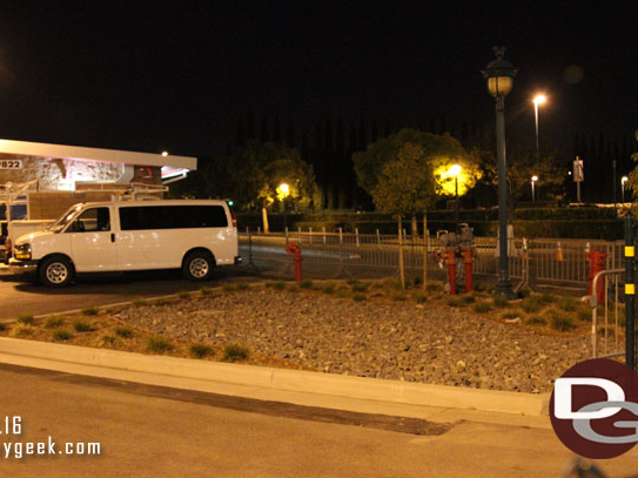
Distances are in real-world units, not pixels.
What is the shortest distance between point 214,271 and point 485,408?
51.2 ft

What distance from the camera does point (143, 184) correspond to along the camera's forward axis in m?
29.4

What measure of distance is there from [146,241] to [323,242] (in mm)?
6866

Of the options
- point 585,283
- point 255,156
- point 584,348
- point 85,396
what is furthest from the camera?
point 255,156

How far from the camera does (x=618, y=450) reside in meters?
5.97

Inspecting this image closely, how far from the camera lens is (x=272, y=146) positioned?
2640 inches

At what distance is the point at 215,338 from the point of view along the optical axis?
11.4 metres

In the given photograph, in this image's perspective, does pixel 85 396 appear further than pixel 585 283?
No

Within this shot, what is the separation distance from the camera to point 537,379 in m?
8.51

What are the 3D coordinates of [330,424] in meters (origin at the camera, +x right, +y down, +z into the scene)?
(0.11, 1.75, 7.09)

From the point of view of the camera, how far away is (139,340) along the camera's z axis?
37.2 ft

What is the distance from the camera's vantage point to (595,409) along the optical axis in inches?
250

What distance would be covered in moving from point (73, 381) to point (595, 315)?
614 cm

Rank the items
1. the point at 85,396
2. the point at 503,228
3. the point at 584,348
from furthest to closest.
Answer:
the point at 503,228 → the point at 584,348 → the point at 85,396

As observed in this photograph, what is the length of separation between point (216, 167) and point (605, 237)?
45585mm

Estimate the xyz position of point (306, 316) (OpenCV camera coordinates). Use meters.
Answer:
(-0.23, 1.38, 13.35)

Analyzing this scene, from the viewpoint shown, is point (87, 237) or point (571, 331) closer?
point (571, 331)

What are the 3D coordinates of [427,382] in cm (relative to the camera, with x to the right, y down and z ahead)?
(121, 161, 846)

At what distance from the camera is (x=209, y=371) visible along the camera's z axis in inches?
364

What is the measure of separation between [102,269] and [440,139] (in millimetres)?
38869

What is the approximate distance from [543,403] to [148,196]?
26365mm

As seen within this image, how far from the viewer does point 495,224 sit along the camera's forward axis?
140 feet

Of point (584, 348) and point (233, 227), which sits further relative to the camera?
point (233, 227)
